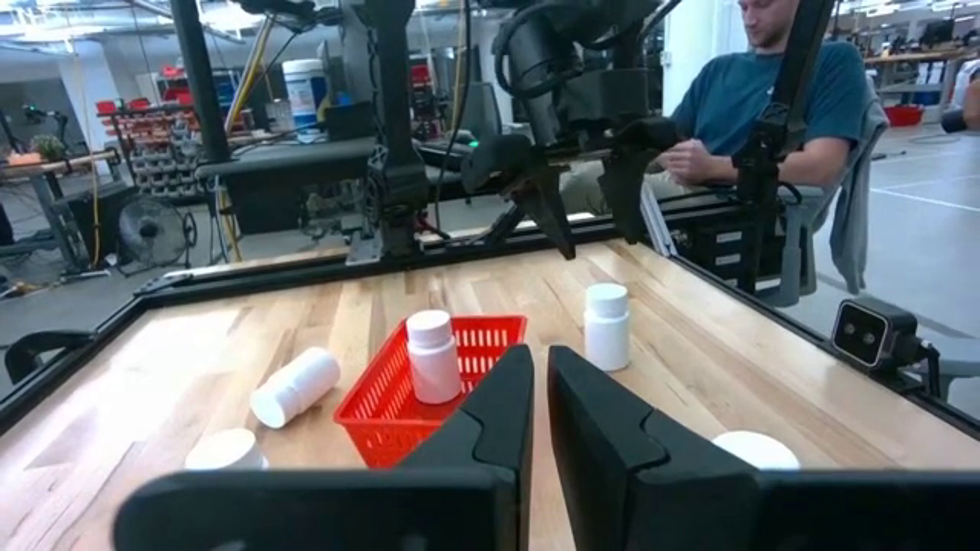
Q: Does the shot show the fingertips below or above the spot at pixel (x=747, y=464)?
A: above
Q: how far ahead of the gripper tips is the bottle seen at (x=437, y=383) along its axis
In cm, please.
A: about 25.1 centimetres
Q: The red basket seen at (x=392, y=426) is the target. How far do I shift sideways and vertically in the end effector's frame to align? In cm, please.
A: left 7.8 centimetres, down 14.7 centimetres
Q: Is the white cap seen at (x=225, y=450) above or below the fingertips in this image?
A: below
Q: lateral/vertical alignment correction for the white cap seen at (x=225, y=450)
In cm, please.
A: left 16.2 centimetres, down 13.0 centimetres
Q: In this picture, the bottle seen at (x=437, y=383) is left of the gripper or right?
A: left
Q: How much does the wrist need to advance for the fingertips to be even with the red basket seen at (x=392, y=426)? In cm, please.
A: about 17.8 centimetres
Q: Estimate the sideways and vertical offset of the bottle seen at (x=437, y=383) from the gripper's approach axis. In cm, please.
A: left 5.7 centimetres, down 15.9 centimetres
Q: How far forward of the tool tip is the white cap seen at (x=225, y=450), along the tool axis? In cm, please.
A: about 13.1 centimetres
